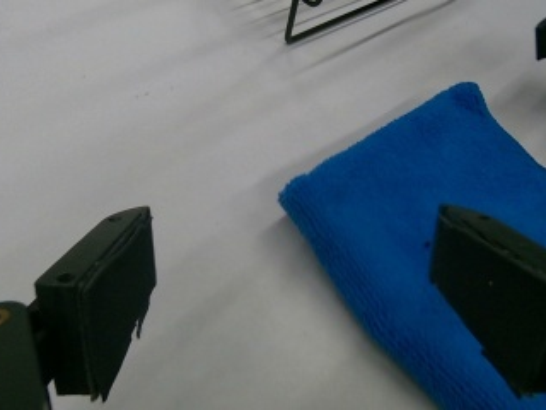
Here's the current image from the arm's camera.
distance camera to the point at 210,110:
215mm
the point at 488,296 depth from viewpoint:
80mm
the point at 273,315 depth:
161mm
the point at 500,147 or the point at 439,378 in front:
The point at 439,378
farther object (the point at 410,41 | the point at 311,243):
The point at 410,41
